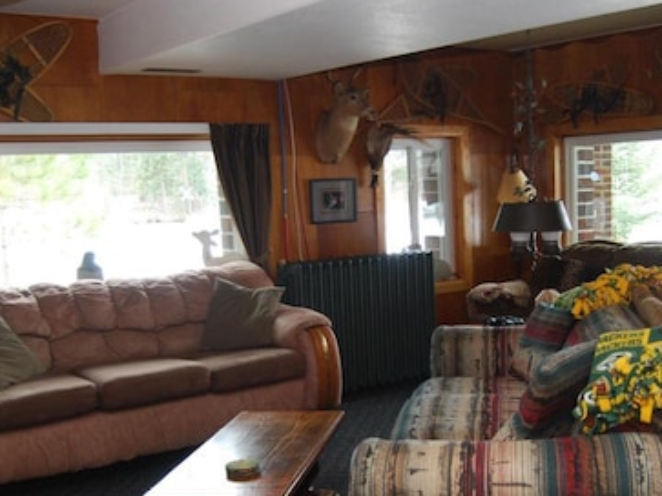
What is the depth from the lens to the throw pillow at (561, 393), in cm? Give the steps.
Edges: (595, 341), (522, 431)
True size parallel to the image plane ≈ 34.8 cm
Size in pixels = √((595 - 522)² + (431 - 341)²) = 116 px
Focal length ≈ 930 px
Depth = focal length · true size / size in pixels = 930 · 34.8 / 116 = 279.0 cm
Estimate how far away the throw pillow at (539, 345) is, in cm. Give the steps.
Edges: (559, 306), (521, 378)
True size parallel to the image plane ≈ 36.3 cm
Size in pixels = √((559 - 521)² + (378 - 306)²) = 81 px
Depth = focal length · true size / size in pixels = 930 · 36.3 / 81 = 416.8 cm
